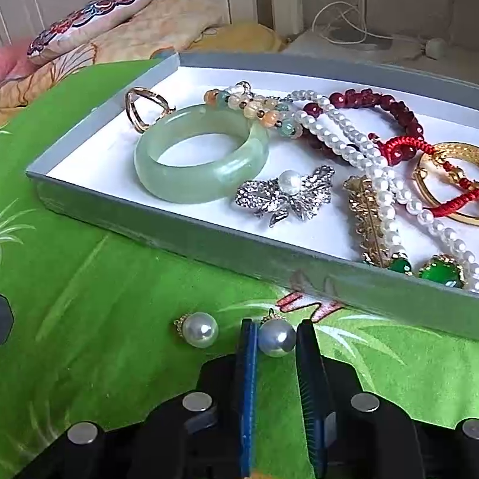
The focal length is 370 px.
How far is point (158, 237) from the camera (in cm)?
15.9
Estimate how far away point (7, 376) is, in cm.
12.9
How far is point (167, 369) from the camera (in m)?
0.131
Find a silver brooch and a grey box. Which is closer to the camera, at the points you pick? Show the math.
Silver brooch: at (290, 198), depth ≈ 17.1 cm
Grey box: at (204, 243), depth ≈ 14.5 cm
Comparison: 14.5 < 17.1
Closer: grey box
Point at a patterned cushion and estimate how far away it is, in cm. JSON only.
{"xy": [89, 21], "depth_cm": 67.1}
